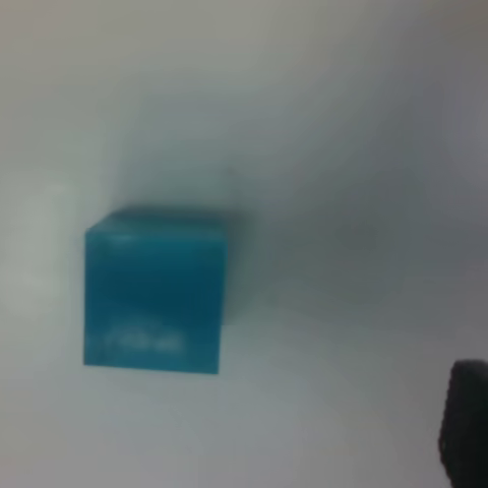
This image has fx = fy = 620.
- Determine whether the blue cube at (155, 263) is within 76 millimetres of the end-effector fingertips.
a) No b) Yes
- b
